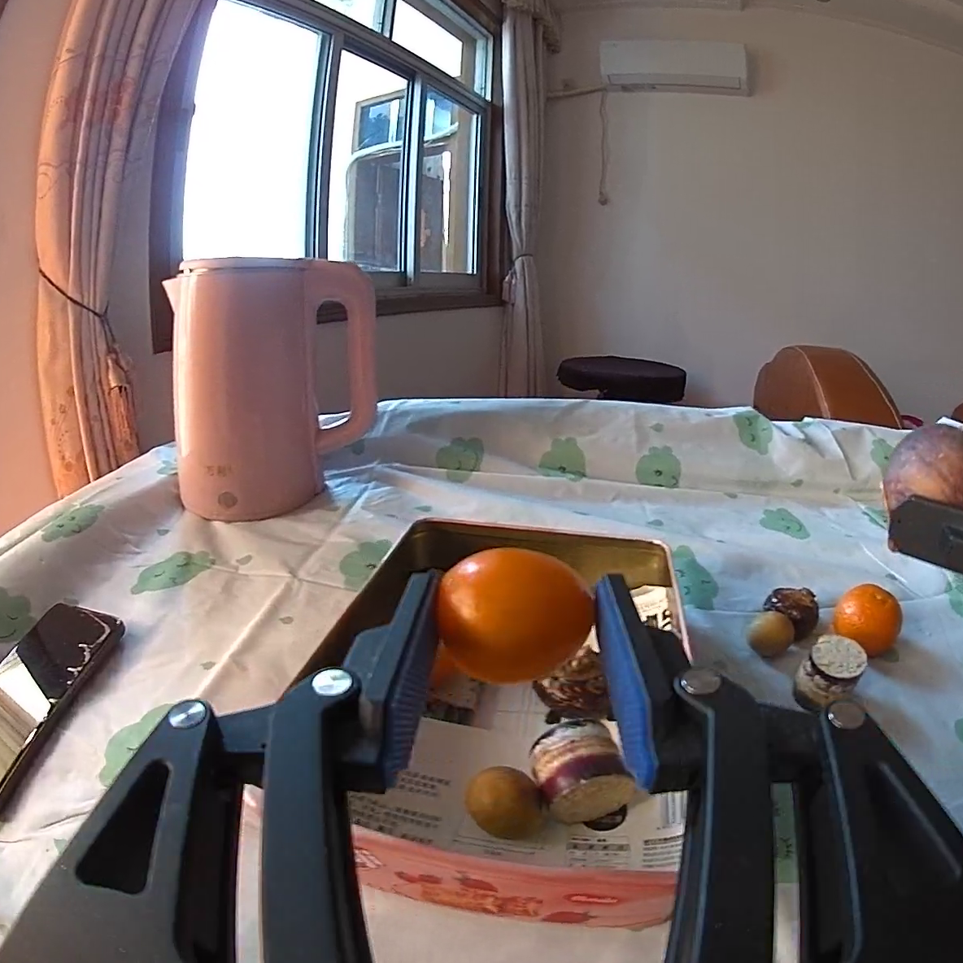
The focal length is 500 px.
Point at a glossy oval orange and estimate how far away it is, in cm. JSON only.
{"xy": [513, 614], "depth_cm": 10.4}
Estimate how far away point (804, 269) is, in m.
2.075
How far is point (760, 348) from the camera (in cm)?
229.8
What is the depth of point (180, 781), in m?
0.047
